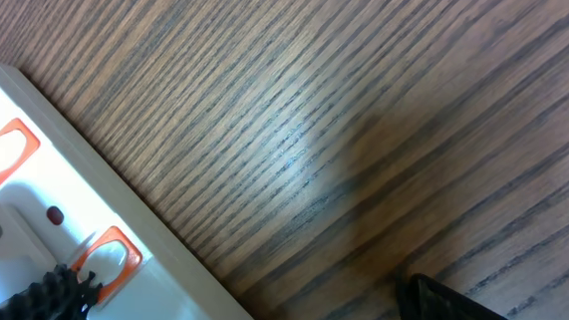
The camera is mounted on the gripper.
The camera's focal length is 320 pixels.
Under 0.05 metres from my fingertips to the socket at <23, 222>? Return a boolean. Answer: false
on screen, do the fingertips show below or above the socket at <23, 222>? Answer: below
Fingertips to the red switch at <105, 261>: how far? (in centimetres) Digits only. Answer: 4.7
